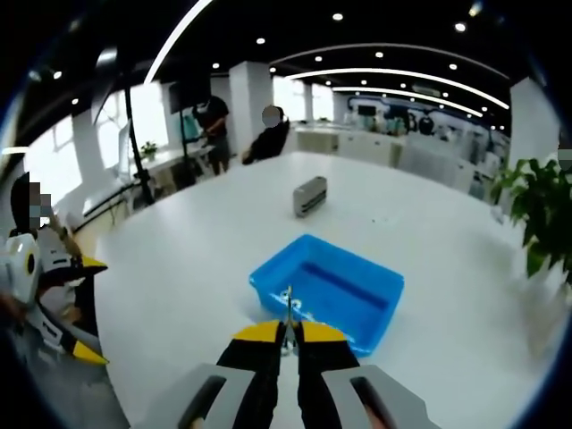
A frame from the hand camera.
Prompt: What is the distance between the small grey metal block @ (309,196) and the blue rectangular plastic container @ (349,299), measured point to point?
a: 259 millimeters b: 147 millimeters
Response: a: 259 millimeters

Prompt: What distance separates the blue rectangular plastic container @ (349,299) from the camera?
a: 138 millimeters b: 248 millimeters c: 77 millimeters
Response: b: 248 millimeters

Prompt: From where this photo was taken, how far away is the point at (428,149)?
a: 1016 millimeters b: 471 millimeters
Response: a: 1016 millimeters

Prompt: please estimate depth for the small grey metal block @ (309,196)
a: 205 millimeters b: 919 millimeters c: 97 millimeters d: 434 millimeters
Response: d: 434 millimeters

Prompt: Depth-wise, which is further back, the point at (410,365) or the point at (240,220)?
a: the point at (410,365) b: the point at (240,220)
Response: b: the point at (240,220)

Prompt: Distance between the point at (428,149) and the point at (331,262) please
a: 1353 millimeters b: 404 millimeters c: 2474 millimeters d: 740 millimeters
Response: a: 1353 millimeters

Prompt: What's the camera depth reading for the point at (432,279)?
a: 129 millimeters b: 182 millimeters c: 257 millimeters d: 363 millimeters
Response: c: 257 millimeters

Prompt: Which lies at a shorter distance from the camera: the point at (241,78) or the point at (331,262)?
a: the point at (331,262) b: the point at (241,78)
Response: a: the point at (331,262)

